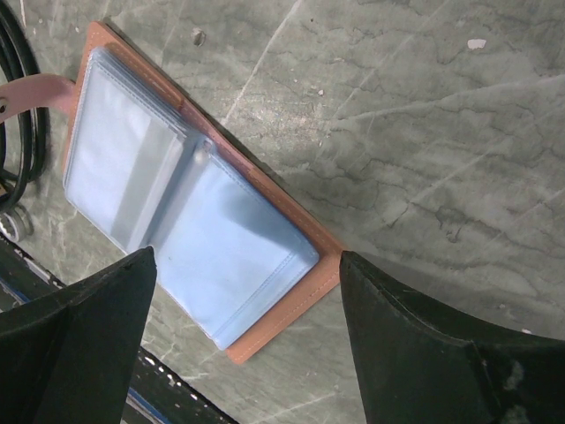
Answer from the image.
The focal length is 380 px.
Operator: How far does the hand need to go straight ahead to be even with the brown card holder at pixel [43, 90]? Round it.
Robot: About 9cm.
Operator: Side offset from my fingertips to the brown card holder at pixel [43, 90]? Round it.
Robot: Left by 11cm.
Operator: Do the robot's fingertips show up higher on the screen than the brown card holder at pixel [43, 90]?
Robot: No.
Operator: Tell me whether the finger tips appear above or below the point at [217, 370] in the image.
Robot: Above.
